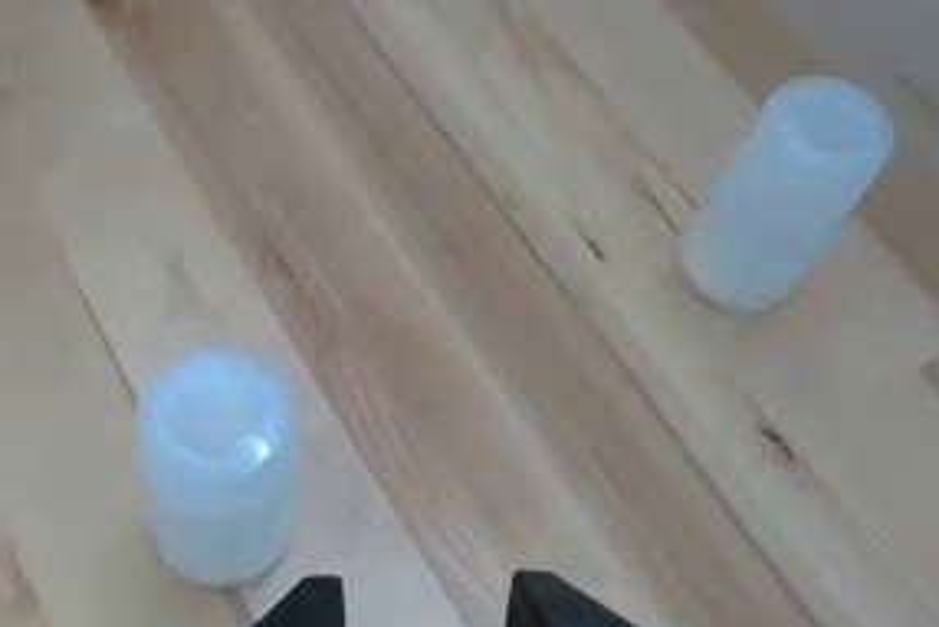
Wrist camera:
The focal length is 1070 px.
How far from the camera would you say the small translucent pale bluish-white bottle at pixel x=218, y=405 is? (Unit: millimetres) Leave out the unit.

214

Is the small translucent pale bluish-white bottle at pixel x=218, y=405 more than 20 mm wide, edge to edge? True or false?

True.

